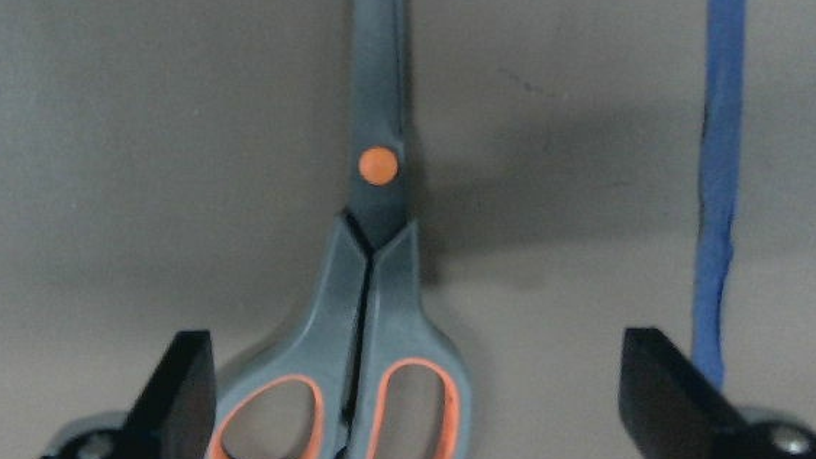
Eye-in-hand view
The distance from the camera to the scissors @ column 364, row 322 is 19.0 cm.
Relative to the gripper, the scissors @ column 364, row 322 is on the left.
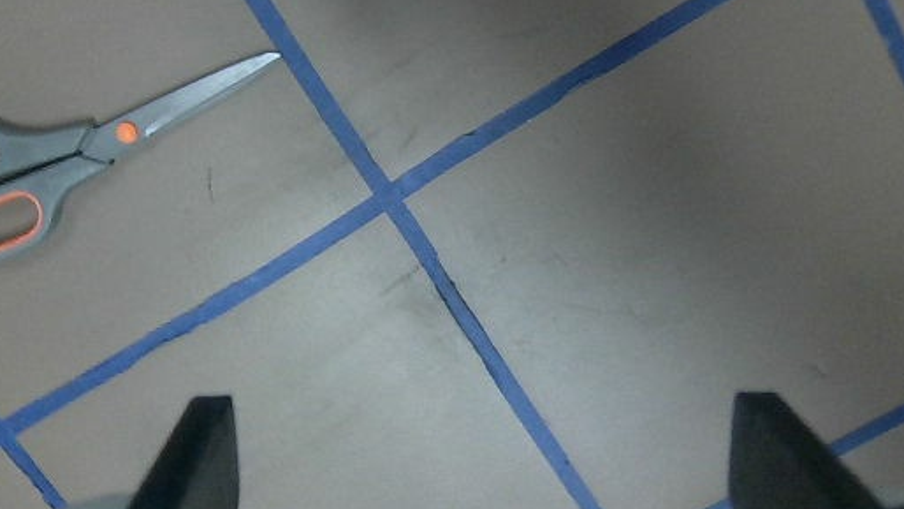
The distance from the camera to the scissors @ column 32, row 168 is 39.2 cm.
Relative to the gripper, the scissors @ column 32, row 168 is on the left.
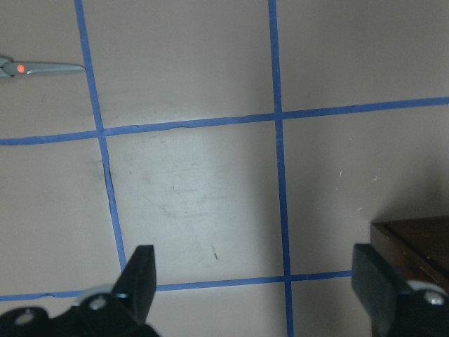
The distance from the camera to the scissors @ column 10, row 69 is 42.0 cm.
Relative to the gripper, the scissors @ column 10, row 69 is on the left.
